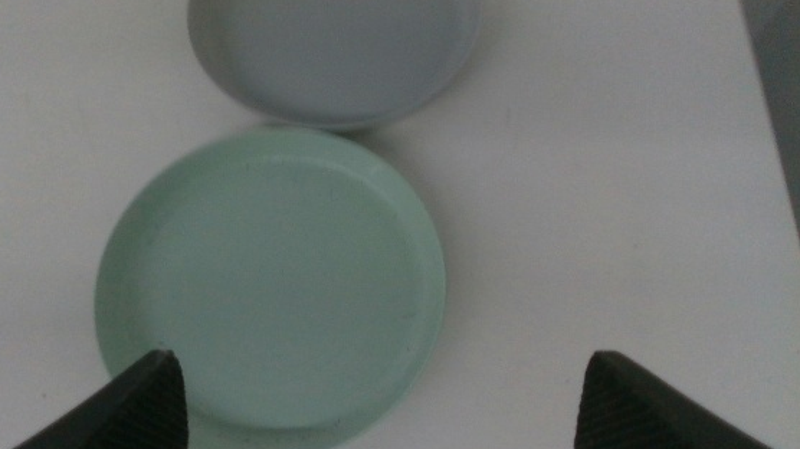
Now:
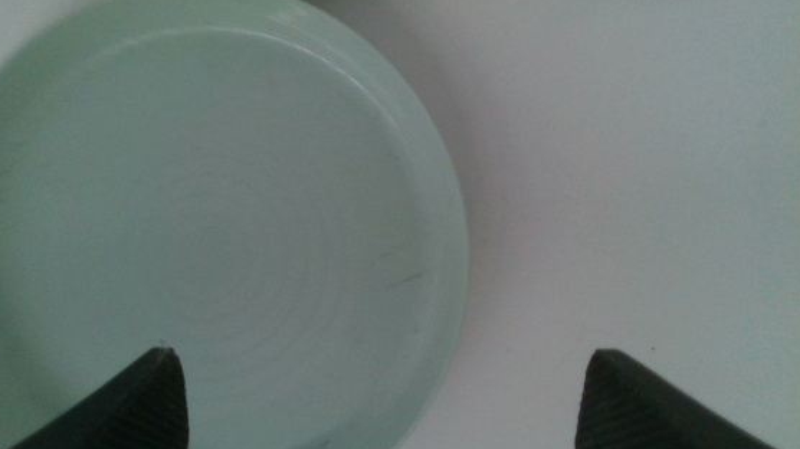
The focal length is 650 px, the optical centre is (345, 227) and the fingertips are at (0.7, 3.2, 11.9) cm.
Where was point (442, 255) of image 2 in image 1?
[428, 303]
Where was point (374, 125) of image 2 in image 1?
[393, 222]
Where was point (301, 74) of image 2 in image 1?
[351, 188]
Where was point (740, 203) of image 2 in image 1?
[623, 292]
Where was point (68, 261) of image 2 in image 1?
[184, 286]
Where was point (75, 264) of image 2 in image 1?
[189, 288]
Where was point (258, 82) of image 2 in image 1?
[323, 191]
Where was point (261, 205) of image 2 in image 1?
[313, 264]
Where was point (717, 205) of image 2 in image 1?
[608, 291]
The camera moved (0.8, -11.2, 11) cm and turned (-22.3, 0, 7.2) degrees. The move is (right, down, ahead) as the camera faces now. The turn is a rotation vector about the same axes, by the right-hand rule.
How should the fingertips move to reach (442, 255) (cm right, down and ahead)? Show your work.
Match in image 1: (428, 303)
Lens distortion: small
Corrected for the turn = (428, 303) rotated by (22.3, 0, -7.2) degrees = (424, 34)
Parallax in y = 34 - 255 = -221 px
Pixels from centre = 34 - 227 = -193 px
Depth = (focal length * move down - pixels from centre * move ahead) / parallax = (650 * (-11.2) - (-193) * 11) / (-221) = (-7280 - (-2123)) / (-221) = -5157 / (-221) = 23.3 cm
Right of the camera = (x - centre x) * depth / focal length = (442 - 345) * 23.3 / 650 = 3.5 cm
Down from the camera = (y - centre y) * depth / focal length = (255 - 227) * 23.3 / 650 = 1.0 cm
From the fingertips = (right, down, depth) - fingertips = (3.5, 1.0, 23.3) - (0.7, 3.2, 11.9) = (2.8, -2.2, 11.4) cm
Between the fingers? no
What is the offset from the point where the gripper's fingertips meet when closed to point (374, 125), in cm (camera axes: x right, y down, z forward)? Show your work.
Match in image 1: (393, 222)
Lens distortion: small
Corrected for the turn = (393, 222) rotated by (22.3, 0, -7.2) degrees = (379, -52)
Parallax in y = -52 - 125 = -177 px
Pixels from centre = -52 - 227 = -279 px
Depth = (focal length * move down - pixels from centre * move ahead) / parallax = (650 * (-11.2) - (-279) * 11) / (-177) = (-7280 - (-3069)) / (-177) = -4211 / (-177) = 23.8 cm
Right of the camera = (x - centre x) * depth / focal length = (374 - 345) * 23.8 / 650 = 1.1 cm
Down from the camera = (y - centre y) * depth / focal length = (125 - 227) * 23.8 / 650 = -3.7 cm
From the fingertips = (right, down, depth) - fingertips = (1.1, -3.7, 23.8) - (0.7, 3.2, 11.9) = (0.4, -6.9, 11.9) cm
Between the fingers? no
